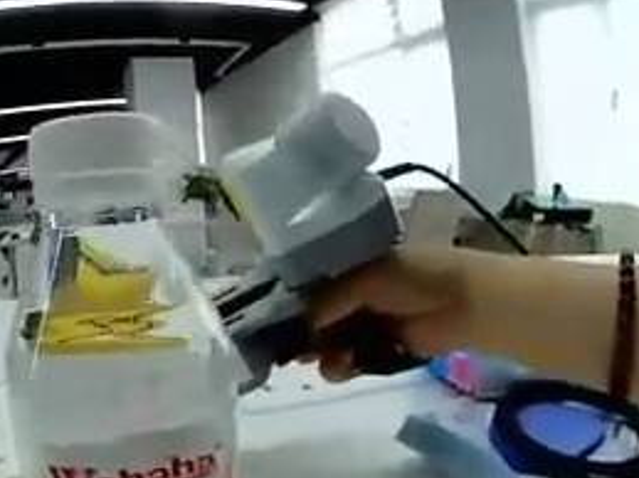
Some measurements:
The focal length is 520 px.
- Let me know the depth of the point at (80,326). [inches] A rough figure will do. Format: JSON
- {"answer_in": 4}
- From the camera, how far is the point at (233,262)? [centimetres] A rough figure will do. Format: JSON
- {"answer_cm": 324}
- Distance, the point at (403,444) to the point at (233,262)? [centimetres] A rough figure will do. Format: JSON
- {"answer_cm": 301}
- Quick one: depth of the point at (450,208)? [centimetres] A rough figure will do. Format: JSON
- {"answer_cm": 289}
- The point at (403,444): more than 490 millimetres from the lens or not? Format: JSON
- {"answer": false}
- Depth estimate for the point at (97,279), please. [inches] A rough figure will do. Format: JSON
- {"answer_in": 4}
